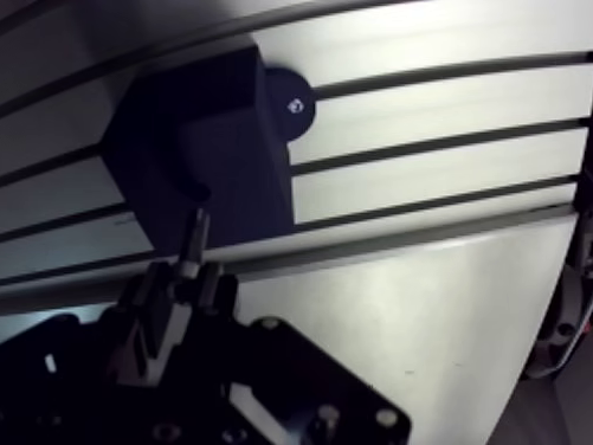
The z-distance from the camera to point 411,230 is 328mm.
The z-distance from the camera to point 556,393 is 2277mm.
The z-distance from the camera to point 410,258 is 334mm.
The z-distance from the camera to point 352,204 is 307mm.
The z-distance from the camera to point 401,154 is 283mm.
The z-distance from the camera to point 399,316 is 385mm.
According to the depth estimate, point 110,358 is 101mm from the camera.
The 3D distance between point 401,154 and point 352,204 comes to 49mm.
